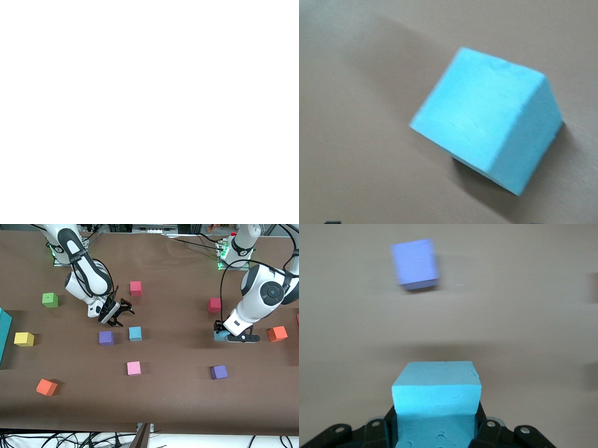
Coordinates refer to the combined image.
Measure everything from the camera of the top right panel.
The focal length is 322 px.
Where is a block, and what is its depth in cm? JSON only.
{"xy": [487, 117], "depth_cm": 17.4}
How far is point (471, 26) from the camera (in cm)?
29.7
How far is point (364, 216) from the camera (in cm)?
25.8
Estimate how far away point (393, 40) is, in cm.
33.7
